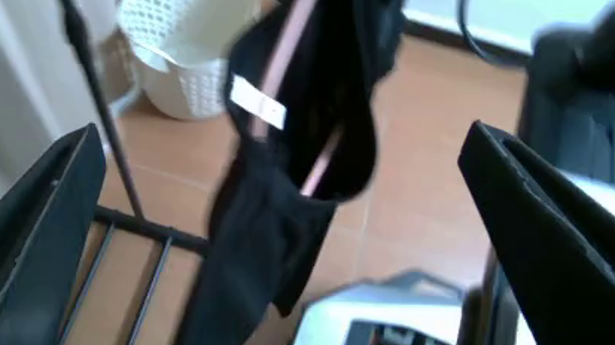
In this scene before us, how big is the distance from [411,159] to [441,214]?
0.196 meters

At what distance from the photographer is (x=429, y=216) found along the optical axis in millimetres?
1504

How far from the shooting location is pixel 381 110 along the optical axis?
64.68 inches

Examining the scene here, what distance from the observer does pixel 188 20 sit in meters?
1.528

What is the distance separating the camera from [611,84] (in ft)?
1.824

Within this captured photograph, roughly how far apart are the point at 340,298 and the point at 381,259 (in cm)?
35.9

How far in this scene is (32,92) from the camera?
87.7 cm

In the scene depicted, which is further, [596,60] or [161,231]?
[161,231]

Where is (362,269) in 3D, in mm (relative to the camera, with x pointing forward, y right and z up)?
(1393, 150, -274)

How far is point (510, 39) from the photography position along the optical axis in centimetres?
175.7

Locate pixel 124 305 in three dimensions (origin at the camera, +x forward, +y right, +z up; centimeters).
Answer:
(122.2, -47.9, -34.9)

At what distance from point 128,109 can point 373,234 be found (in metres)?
0.858

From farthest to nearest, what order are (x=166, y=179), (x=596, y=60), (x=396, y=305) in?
1. (x=166, y=179)
2. (x=396, y=305)
3. (x=596, y=60)

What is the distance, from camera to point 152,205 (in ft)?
4.497

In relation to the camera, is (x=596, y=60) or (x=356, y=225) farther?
(x=356, y=225)

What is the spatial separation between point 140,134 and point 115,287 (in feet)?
1.601

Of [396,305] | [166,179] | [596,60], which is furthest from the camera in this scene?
[166,179]

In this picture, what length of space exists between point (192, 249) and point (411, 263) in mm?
622

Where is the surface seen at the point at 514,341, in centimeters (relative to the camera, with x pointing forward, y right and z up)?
(45.5, 18.2, -15.0)

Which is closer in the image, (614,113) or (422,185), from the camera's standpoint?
(614,113)

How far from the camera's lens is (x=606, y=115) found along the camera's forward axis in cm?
56.3

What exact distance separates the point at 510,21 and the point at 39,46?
1.470m

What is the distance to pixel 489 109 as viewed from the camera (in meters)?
1.721
